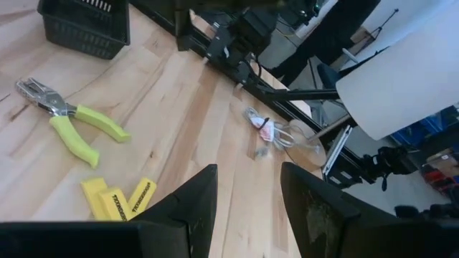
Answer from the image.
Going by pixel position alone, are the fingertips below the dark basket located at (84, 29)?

Yes.

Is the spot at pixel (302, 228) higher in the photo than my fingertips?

No.

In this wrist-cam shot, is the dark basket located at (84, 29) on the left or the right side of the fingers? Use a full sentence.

Compared with the jaws, the dark basket is off to the left.

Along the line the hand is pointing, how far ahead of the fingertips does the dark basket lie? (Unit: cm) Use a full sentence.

The approach-axis offset between the TCP and the dark basket is 25.5 centimeters.

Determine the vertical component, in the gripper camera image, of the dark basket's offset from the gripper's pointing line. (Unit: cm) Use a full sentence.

In the end effector frame, the vertical misalignment between the approach axis and the dark basket is 7.9 centimeters up.

